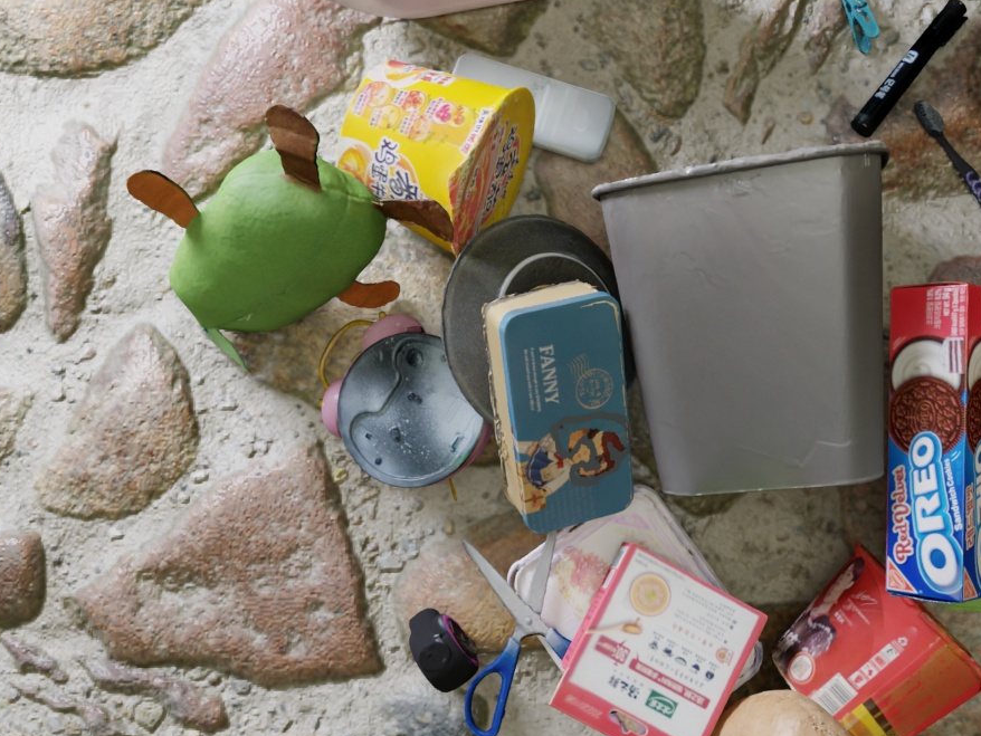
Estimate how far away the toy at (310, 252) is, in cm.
75.0
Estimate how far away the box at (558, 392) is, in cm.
72.0
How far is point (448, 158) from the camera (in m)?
0.721
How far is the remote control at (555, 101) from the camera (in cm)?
83.0
